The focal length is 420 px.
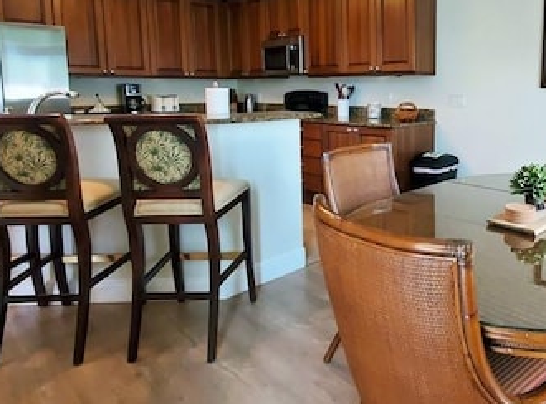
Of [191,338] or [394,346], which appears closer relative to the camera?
[394,346]

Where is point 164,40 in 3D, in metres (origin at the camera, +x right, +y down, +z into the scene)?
(-1.16, -1.85, 4.98)

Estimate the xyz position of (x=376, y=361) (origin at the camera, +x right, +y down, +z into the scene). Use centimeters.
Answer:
(23, 33, 93)

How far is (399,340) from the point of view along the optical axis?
83cm

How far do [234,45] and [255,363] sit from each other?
13.9 ft

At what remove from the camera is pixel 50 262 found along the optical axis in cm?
277

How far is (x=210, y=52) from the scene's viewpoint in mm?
5285

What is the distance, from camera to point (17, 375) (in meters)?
2.24

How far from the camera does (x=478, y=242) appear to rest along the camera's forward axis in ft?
3.93

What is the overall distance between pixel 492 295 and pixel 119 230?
228 centimetres

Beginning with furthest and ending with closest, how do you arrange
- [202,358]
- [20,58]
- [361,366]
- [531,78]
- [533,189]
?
[20,58] → [531,78] → [202,358] → [533,189] → [361,366]

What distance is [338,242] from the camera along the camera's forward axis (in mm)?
854

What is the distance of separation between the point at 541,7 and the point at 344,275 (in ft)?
9.55

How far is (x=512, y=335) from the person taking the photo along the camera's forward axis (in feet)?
2.63

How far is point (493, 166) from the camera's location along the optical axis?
317 centimetres

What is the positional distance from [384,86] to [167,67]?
2.52 meters

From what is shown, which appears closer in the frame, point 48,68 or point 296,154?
point 296,154

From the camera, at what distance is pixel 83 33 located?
451 cm

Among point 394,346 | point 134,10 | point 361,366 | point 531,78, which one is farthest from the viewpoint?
point 134,10

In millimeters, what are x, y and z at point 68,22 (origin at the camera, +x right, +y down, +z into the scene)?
(-1885, -1765, 4439)

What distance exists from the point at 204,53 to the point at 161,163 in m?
3.60

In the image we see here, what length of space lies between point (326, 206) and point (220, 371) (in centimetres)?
137

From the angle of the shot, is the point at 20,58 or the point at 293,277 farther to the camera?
the point at 20,58
